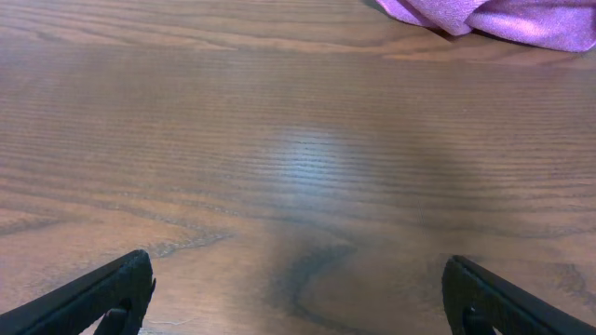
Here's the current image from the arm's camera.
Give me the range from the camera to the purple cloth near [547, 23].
26.1 centimeters.
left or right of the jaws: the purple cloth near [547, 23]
Right.
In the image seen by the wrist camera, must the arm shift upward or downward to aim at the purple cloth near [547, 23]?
Up.
